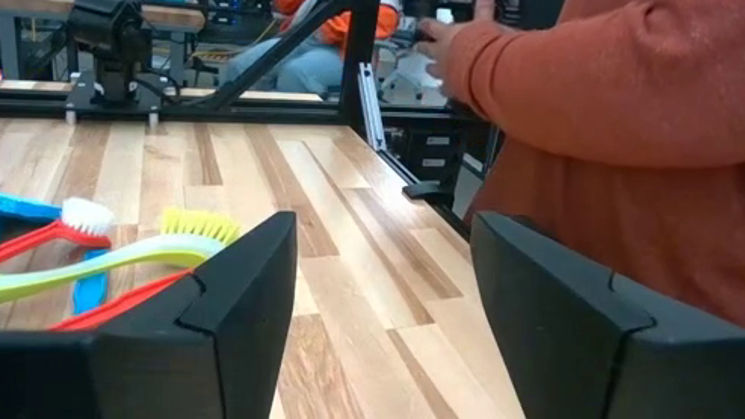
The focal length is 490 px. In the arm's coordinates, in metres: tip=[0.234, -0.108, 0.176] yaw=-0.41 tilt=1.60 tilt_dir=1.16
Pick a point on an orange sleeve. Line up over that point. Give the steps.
Orange sleeve: at (674, 71)
Where the gripper would land: below the picture
Offset right in the picture ≈ 0.211 m
Offset up in the picture ≈ 0.230 m
Picture right, in the arm's axes = (cos(yaw), sin(yaw)) = (cos(-0.41), sin(-0.41)) = (0.917, -0.399)
Picture up, in the arm's axes = (-sin(yaw), cos(yaw)) = (0.399, 0.917)
Move = offset right × picture right + offset up × picture up = 0.211 × (0.917, -0.399) + 0.230 × (0.399, 0.917) = (0.285, 0.127) m
Goal = tip + move = (0.234, -0.108) + (0.285, 0.127) = (0.519, 0.019) m
Length of the move = √(0.285² + 0.127²) = 0.312 m
Lined up before moving (within 0.02 m)? 0.312 ≥ 0.02, so no
